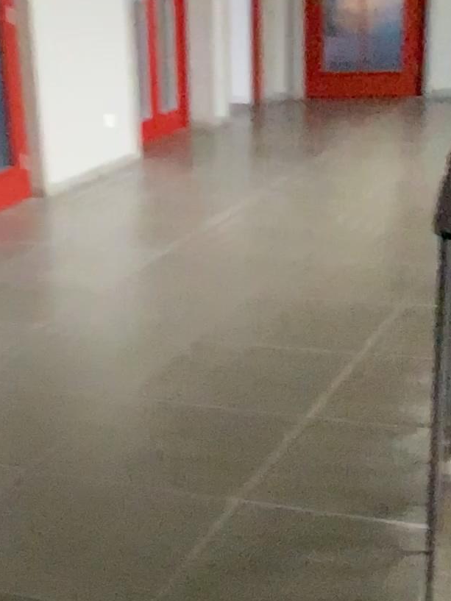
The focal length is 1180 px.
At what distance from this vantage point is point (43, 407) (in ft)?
13.0

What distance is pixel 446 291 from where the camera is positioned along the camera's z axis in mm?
3284

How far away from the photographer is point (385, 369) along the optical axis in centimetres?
429

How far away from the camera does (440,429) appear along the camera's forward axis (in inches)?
129

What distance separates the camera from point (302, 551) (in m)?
2.95

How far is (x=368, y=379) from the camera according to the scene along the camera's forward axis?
4179 mm

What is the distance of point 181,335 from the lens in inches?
184

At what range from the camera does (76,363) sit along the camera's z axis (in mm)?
4391

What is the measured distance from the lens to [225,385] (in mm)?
4133
